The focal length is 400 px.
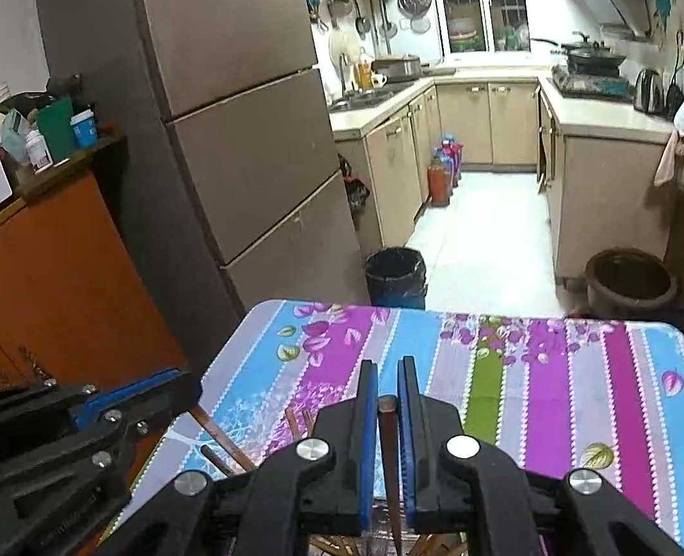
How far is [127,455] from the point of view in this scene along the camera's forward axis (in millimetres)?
107

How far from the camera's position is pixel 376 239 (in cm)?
189.2

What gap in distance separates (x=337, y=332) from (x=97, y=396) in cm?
52.9

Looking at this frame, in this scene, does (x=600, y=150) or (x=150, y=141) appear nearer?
(x=150, y=141)

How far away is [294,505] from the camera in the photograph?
6.4 centimetres

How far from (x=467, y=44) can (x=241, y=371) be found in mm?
3313

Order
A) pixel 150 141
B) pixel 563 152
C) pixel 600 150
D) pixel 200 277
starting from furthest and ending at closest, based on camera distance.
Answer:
pixel 563 152
pixel 600 150
pixel 200 277
pixel 150 141

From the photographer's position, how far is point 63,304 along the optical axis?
28.98 inches

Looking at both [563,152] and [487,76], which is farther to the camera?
[487,76]

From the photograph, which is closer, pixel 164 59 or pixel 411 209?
pixel 164 59

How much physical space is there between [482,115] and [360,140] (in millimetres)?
1540

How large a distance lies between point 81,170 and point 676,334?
1.230 m

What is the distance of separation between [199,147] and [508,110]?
251.7 cm

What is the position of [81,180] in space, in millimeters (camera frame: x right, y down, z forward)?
(-619, -223, 753)

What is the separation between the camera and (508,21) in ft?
8.484

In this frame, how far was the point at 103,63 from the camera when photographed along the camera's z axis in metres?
0.703

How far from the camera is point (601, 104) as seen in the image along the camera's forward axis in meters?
1.403

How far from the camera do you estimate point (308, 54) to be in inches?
40.35

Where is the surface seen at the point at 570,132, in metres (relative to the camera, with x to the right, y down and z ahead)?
(0.832, -0.547, 1.203)

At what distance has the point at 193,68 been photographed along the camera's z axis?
0.701 metres

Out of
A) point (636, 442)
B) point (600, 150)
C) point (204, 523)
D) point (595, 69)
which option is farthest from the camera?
point (595, 69)

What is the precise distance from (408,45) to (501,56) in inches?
31.20

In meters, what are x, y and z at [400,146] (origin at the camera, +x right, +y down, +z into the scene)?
(0.300, -0.699, 1.991)
